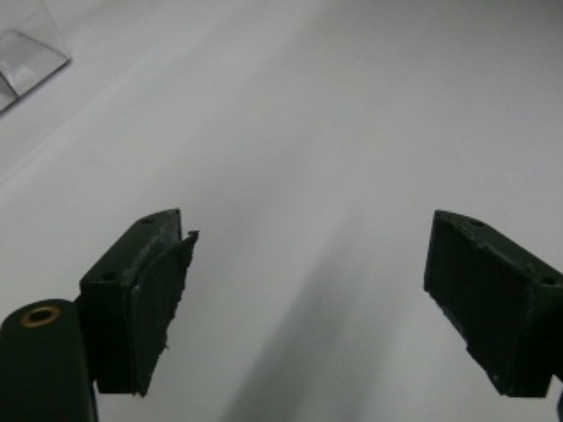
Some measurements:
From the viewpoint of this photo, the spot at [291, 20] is 10 in away.
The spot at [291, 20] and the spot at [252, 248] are 7 in apart.
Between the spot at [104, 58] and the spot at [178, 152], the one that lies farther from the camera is the spot at [104, 58].
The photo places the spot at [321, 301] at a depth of 6 in.
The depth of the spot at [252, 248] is 7 in.
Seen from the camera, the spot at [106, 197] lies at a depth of 7 in.
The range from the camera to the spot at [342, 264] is 7 in.
